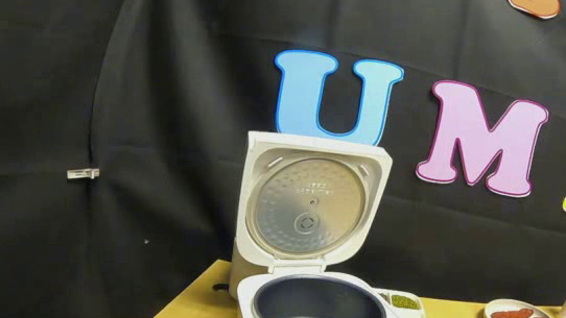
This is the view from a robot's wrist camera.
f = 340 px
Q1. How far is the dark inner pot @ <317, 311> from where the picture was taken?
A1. 20.7 in

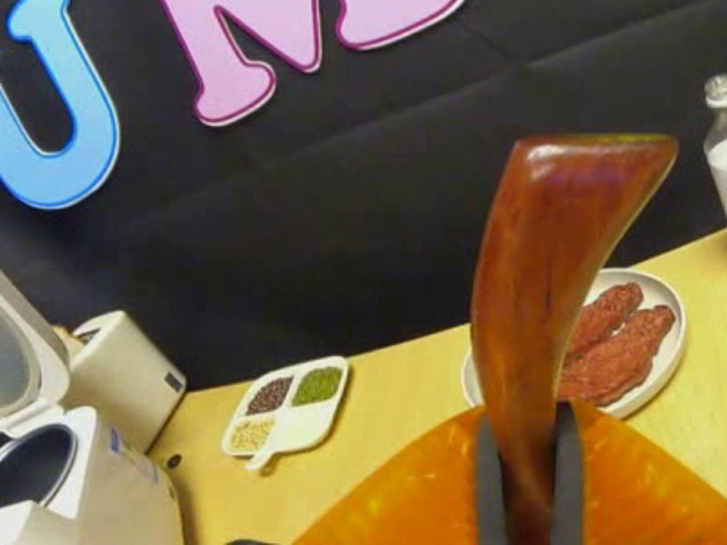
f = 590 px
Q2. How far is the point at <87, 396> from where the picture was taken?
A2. 25.7 in

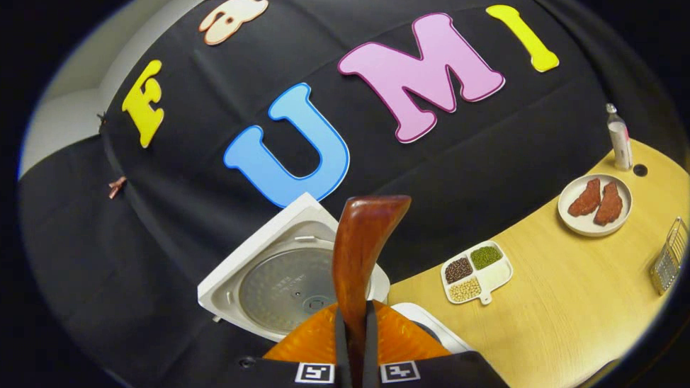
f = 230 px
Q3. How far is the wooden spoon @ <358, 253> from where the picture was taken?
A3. 3.9 in

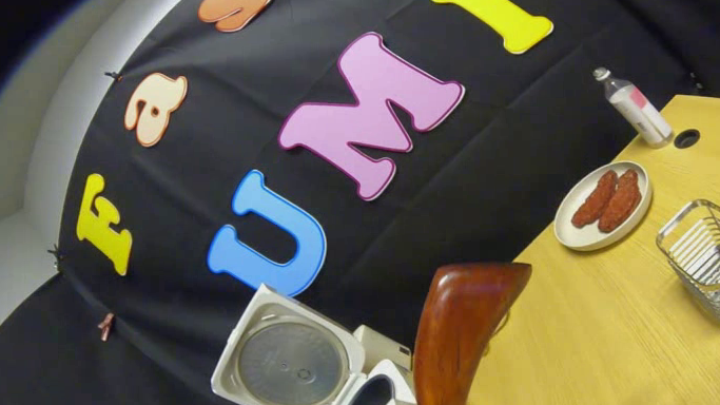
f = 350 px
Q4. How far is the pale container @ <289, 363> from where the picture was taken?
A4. 19.8 in

